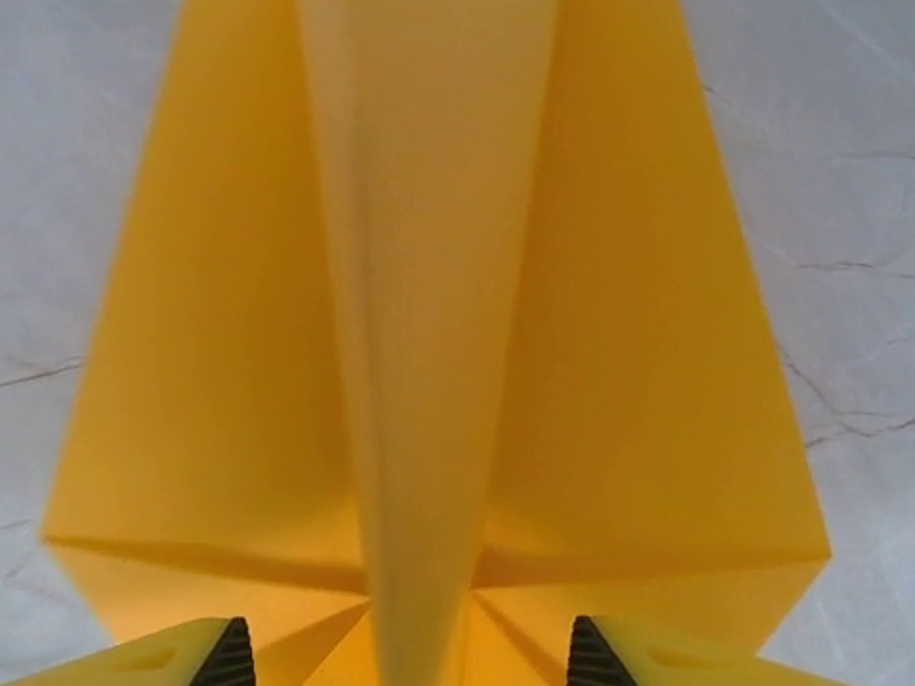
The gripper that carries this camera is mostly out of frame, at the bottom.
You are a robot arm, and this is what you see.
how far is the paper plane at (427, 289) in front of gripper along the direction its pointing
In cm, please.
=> About 5.1 centimeters.
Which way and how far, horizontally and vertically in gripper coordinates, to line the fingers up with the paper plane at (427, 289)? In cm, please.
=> 0.3 centimeters to the right, 2.9 centimeters up.
